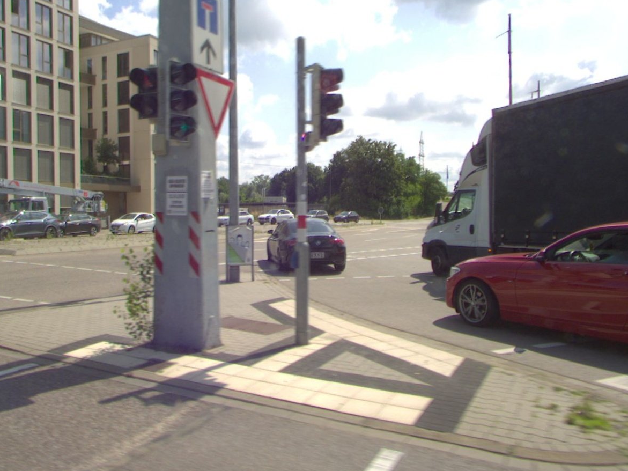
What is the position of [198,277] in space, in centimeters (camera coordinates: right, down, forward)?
(-130, 45, 575)

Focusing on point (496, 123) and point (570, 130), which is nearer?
point (570, 130)

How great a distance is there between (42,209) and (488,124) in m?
29.6

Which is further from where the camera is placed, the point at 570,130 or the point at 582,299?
the point at 570,130

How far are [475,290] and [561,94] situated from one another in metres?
5.03

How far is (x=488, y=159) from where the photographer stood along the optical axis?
12.1 meters

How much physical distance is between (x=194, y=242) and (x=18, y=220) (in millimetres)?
22240

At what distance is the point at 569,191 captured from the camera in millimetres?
10269

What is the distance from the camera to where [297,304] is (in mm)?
9169

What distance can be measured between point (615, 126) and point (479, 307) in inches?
175

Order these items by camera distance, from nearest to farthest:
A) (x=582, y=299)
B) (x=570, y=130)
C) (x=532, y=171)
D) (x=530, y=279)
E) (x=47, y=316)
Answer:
(x=582, y=299)
(x=530, y=279)
(x=47, y=316)
(x=570, y=130)
(x=532, y=171)

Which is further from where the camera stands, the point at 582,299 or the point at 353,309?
the point at 353,309

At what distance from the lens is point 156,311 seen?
8.11m

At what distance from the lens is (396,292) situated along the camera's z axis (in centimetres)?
1096

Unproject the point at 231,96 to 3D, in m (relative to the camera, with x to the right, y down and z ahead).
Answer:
(-1.02, -1.64, 6.34)

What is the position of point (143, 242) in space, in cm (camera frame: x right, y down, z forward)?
(-783, 30, 2347)

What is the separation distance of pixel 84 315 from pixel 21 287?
3971 millimetres

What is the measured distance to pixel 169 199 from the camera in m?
65.6

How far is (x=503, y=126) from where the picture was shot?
37.5 ft

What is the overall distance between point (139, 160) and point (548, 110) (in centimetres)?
6186

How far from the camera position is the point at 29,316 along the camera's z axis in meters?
7.46

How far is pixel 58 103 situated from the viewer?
5117cm

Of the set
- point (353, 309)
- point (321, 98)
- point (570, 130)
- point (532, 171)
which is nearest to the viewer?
point (321, 98)
